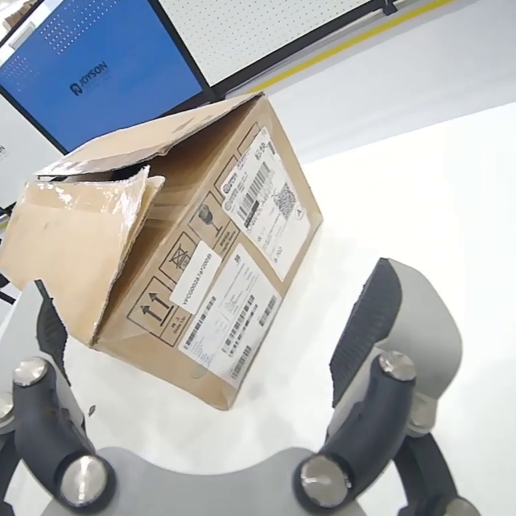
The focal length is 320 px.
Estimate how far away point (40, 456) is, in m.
0.063
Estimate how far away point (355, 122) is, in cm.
135.6
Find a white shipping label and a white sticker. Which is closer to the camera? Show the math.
White shipping label: pixel (224, 336), depth ≈ 27.8 cm
White sticker: pixel (192, 287), depth ≈ 24.3 cm
Depths: 24.3 < 27.8
Closer to the camera: white sticker
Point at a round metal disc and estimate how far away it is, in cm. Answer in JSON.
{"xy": [85, 478], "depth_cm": 5.5}
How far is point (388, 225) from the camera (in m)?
0.311
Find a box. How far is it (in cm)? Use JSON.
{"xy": [168, 236], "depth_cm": 22.1}
